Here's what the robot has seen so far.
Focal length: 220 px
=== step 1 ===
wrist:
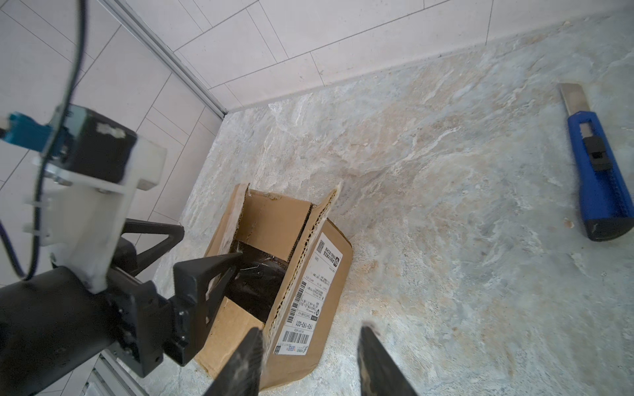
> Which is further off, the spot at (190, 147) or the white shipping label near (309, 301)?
The spot at (190, 147).
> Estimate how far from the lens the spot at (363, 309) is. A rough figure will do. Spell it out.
Thirteen inches.
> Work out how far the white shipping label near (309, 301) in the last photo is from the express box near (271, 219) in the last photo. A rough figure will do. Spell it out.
Four inches.
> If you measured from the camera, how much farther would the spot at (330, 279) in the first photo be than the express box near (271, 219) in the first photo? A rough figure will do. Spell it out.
Two inches.
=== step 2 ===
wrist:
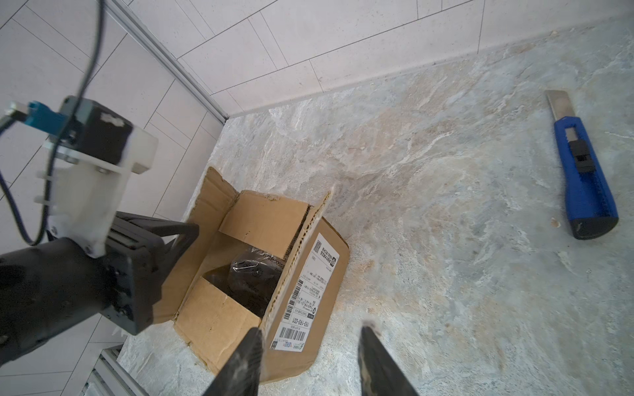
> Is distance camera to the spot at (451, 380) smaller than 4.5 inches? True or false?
False.
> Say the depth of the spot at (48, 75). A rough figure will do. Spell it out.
Nineteen inches.
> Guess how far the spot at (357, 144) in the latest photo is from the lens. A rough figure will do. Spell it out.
Eighteen inches.
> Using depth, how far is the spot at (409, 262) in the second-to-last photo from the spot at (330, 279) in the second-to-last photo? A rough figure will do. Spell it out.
Five inches.
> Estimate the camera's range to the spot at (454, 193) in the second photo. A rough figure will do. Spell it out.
Thirteen inches.
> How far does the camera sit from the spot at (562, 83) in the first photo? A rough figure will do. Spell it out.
Twelve inches.
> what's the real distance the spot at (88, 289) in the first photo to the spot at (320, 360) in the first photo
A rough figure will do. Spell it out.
Eleven inches.
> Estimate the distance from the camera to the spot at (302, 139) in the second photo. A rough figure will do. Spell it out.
Twenty-one inches.
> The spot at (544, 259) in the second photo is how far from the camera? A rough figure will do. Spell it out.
Ten inches.
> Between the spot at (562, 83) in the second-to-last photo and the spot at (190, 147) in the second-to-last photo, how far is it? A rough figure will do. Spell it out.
Thirty-three inches.
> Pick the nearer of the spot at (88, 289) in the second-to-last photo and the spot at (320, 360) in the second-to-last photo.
The spot at (88, 289) in the second-to-last photo.
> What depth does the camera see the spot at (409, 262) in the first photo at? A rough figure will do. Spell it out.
Twelve inches.
